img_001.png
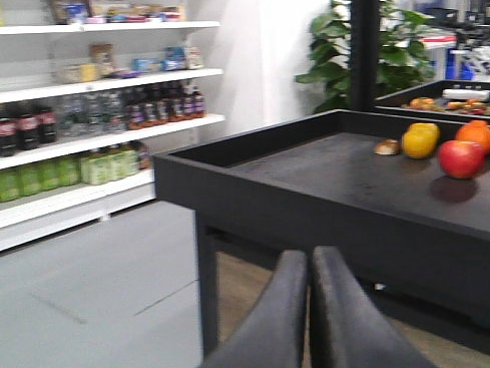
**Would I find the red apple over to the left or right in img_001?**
right

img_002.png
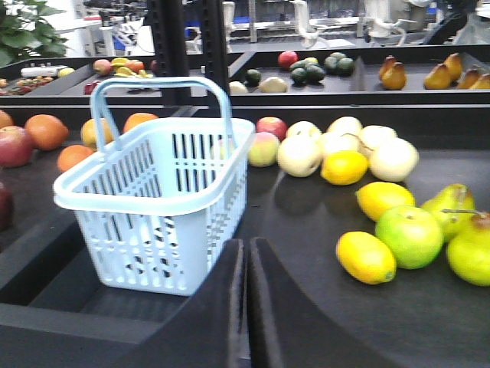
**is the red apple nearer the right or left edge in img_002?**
left

